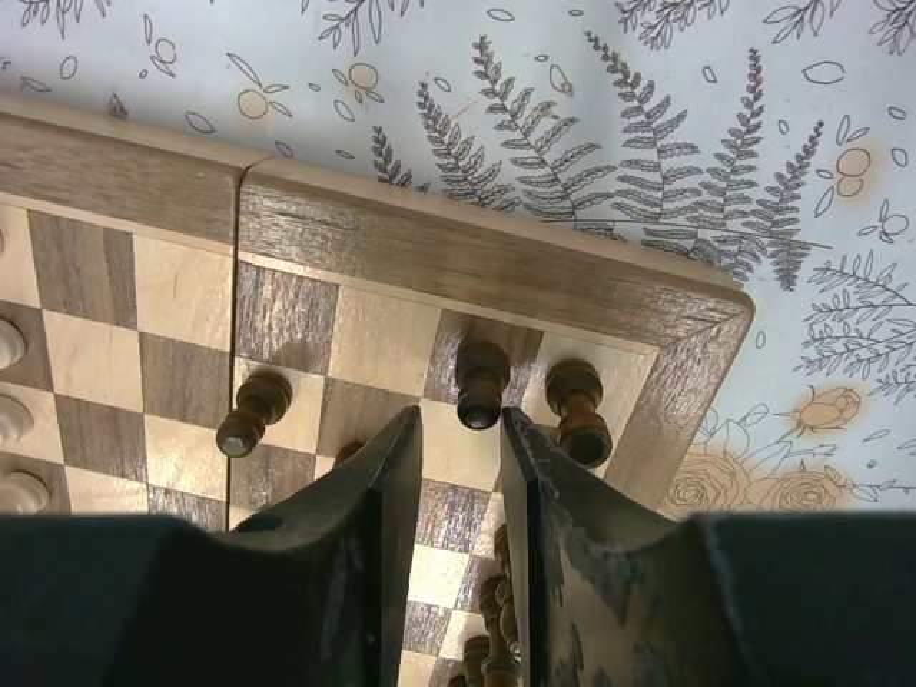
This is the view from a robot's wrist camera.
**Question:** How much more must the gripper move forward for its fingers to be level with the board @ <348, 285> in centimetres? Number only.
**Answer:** 3.3

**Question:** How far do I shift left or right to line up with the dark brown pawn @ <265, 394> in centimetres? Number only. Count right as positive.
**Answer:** -5.6

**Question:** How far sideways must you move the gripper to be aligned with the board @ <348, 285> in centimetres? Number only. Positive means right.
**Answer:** -3.0

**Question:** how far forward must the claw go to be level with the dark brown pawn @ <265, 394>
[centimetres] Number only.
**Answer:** 1.4

